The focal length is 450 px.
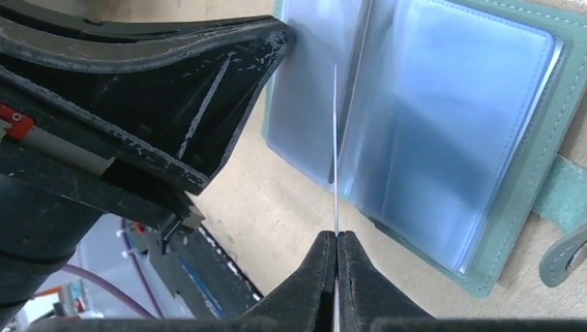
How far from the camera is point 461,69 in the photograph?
5.92 inches

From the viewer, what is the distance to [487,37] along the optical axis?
0.464 feet

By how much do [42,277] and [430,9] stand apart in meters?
0.177

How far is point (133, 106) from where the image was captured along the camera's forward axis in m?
0.178

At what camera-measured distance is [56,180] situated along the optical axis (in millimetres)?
152

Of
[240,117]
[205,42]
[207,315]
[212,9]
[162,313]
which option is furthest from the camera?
[162,313]

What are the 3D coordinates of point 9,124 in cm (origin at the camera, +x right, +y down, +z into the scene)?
(-8.0, -1.1, 13.6)

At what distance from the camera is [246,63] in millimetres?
205

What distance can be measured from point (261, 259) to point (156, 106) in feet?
0.558

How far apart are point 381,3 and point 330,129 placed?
0.197 ft

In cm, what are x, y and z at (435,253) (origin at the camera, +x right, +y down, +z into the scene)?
(5.8, 3.6, 17.7)

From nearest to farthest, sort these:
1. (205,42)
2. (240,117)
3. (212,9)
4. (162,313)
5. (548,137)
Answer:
(548,137)
(205,42)
(240,117)
(212,9)
(162,313)

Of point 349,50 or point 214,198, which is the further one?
point 214,198

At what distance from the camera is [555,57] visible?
0.416ft

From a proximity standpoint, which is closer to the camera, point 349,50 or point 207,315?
point 349,50

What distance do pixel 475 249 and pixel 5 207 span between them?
16.5 cm

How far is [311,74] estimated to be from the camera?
21.0 centimetres

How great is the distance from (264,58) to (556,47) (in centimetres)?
12.3

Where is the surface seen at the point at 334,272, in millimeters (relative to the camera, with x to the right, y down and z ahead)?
(10, 25, 104)

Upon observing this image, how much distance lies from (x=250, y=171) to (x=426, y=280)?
5.95 inches

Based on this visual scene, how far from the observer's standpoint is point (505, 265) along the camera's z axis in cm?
16.3

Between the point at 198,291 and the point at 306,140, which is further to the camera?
the point at 198,291

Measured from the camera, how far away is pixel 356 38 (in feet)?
0.600
